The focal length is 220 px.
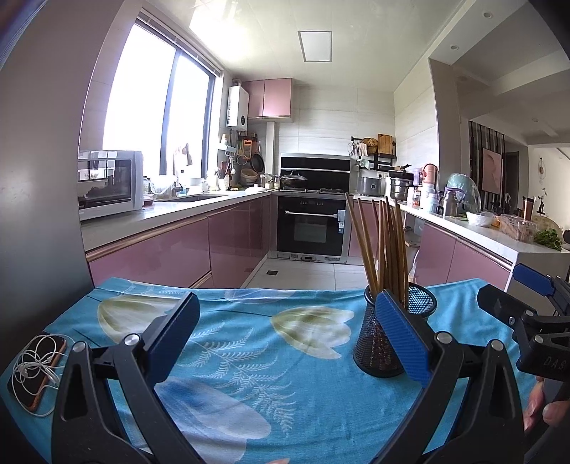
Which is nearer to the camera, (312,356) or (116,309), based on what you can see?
(312,356)

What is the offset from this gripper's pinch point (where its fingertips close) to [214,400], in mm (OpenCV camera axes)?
(-75, 140, 35)

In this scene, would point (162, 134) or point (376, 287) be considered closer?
point (376, 287)

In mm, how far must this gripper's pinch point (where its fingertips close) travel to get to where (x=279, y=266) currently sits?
2222

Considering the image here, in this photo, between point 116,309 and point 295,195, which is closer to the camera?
point 116,309

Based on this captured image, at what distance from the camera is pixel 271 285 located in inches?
75.76

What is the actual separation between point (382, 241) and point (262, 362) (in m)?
0.215

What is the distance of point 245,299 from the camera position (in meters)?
0.357

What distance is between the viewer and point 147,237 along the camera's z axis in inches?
25.48

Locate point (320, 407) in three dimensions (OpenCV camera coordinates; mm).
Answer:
(33, 180, 168)

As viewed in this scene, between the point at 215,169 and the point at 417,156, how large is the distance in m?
2.119

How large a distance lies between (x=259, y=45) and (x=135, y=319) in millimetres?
2326

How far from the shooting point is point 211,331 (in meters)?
0.276

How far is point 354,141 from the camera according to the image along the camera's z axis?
2603mm

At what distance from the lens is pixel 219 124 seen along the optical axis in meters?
2.150

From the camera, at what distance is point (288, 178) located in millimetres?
2476

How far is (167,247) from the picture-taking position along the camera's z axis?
0.767 meters

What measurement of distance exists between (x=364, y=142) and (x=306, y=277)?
6.008 feet

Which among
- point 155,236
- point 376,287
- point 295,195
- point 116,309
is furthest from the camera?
point 295,195

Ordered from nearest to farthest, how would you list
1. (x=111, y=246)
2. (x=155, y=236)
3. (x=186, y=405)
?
(x=186, y=405) → (x=111, y=246) → (x=155, y=236)

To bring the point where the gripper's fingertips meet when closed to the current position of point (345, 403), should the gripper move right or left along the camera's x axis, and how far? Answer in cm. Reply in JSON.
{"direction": "right", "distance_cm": 6.0}

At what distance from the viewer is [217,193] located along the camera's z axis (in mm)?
1947

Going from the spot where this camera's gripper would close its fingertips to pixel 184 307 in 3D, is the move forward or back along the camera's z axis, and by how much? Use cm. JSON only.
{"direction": "back", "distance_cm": 3.7}

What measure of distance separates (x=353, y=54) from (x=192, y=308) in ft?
8.038

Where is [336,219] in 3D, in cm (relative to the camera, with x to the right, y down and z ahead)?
(53.1, -11.6, 233.2)

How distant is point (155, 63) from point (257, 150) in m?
1.830

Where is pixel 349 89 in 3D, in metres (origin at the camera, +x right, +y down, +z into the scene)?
(0.842, -1.925, 2.461)
